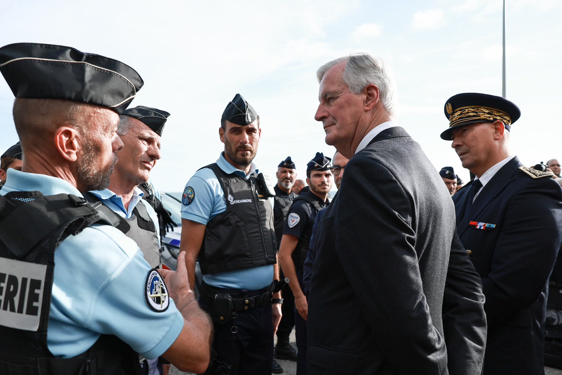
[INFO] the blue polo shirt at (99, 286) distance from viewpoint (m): 1.14
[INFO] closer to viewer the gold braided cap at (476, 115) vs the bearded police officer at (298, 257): gold braided cap
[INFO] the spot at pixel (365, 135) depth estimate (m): 1.47
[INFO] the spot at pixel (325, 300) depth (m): 1.35
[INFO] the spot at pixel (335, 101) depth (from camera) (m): 1.48
